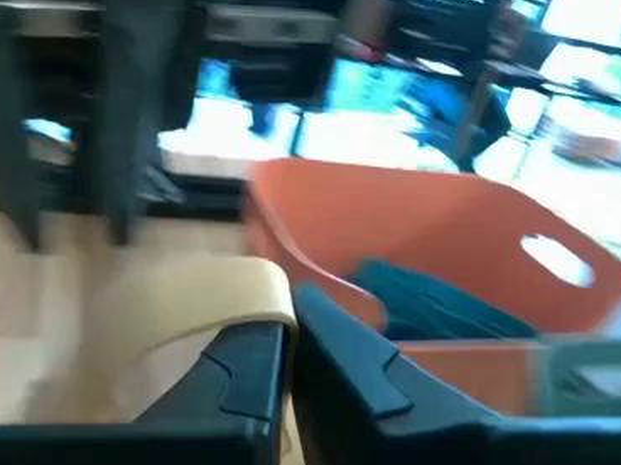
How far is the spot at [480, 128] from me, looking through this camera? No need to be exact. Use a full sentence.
From the viewpoint of this photo, the spot at [480, 128] is 311cm away.
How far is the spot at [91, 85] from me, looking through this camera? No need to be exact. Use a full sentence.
From the viewpoint of this photo, the spot at [91, 85] is 16cm away.
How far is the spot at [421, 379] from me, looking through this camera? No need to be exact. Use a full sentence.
From the viewpoint of this photo, the spot at [421, 379] is 7cm away.
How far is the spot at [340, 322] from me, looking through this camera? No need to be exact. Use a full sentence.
From the viewpoint of this photo, the spot at [340, 322] is 9cm away.
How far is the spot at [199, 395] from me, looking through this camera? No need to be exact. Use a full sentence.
From the viewpoint of this photo, the spot at [199, 395] is 6cm away.
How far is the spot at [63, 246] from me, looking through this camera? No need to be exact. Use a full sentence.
From the viewpoint of this photo, the spot at [63, 246] is 46cm away.
